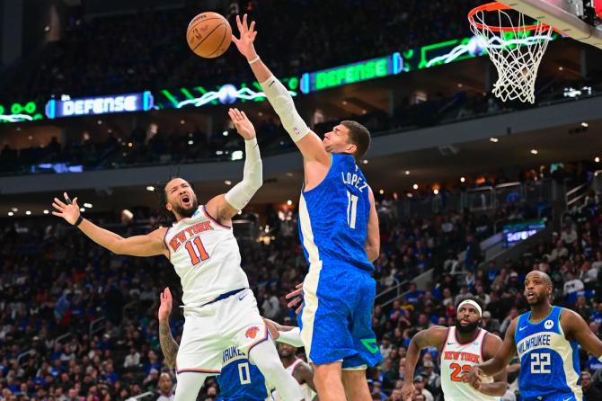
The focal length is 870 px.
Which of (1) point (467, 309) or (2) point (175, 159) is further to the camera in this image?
(2) point (175, 159)

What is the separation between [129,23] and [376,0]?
1358 centimetres

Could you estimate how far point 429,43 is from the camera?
29.8m

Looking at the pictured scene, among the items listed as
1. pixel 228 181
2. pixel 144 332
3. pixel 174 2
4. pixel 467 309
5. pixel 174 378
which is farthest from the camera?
pixel 174 2

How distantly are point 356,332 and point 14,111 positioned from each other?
35.5 m

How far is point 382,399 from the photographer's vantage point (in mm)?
13383

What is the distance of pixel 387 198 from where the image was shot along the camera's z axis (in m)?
37.0

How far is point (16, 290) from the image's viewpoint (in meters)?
32.1

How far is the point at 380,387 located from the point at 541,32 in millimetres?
6761

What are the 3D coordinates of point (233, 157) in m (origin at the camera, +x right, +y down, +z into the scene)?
(-2.54, -1.60, 32.78)

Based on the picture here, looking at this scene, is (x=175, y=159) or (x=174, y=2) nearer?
(x=175, y=159)

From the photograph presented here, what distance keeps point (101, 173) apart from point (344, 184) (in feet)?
97.6

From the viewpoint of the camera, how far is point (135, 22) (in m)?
43.1

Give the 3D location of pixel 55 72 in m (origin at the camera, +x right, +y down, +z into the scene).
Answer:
(-11.43, -5.96, 40.66)

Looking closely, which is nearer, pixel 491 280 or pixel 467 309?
pixel 467 309

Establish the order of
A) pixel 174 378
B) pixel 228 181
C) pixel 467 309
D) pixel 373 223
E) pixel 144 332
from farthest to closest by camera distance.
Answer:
1. pixel 228 181
2. pixel 144 332
3. pixel 174 378
4. pixel 467 309
5. pixel 373 223

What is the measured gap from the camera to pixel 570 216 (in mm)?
22906

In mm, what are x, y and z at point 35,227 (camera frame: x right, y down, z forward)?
(-11743, 1212, 38656)

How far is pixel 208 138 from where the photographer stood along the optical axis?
119 feet

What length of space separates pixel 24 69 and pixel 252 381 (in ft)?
124

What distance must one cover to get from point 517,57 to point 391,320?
360 inches

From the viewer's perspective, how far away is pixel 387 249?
26.8 meters

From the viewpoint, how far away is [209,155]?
33.2 meters
